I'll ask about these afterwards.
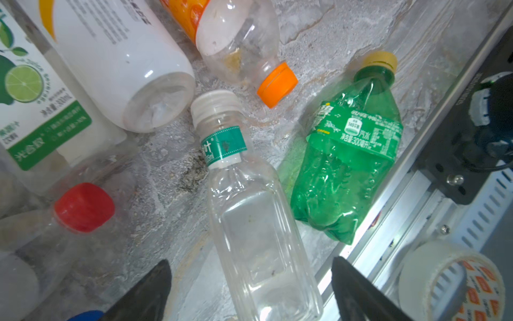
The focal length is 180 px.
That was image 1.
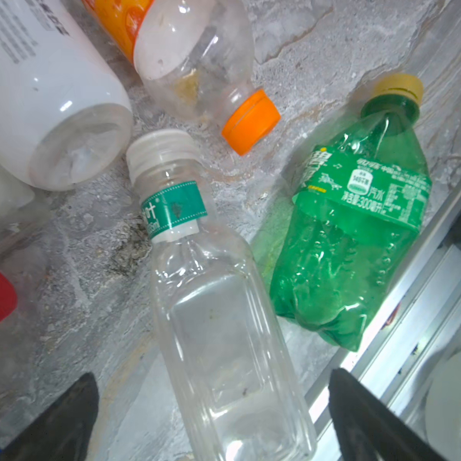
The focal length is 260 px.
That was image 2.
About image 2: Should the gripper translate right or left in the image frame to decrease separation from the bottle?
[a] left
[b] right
b
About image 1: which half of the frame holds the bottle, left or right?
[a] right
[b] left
a
